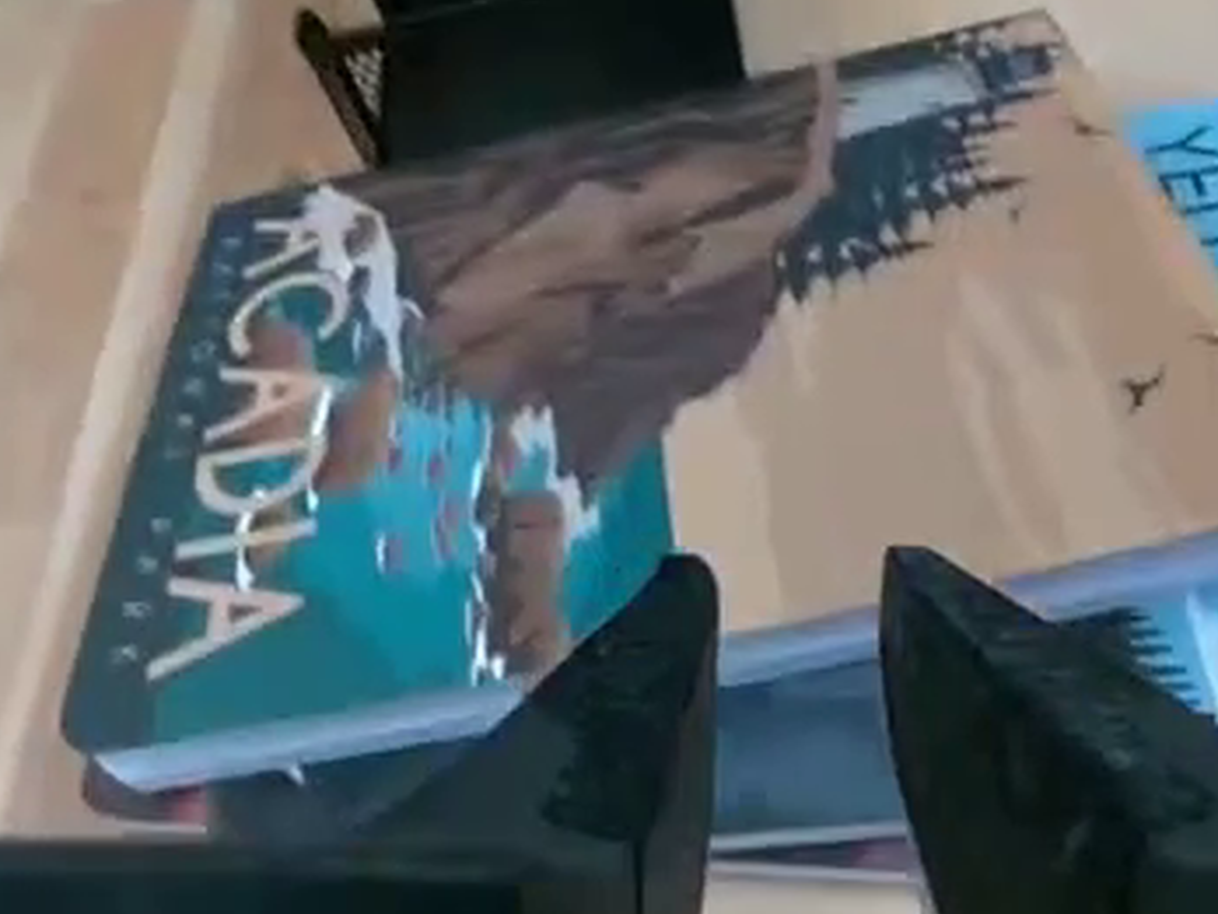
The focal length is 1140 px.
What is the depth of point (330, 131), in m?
0.337
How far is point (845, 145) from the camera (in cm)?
25.0
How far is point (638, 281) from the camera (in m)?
0.234
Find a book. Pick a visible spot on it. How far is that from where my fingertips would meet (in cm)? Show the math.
Where the fingertips would meet: at (801, 594), depth ≈ 10.9 cm
Book: at (796, 320), depth ≈ 22.0 cm
Forward = object depth - fingertip depth = 22.0 - 10.9 = 11.1 cm
Right of the fingertips ≈ 1.0 cm
Down from the fingertips ≈ -3.4 cm
Straight-line distance = √(forward² + right² + down²) = √(11.1² + 1.0² + (-3.4)²) = 11.7 cm
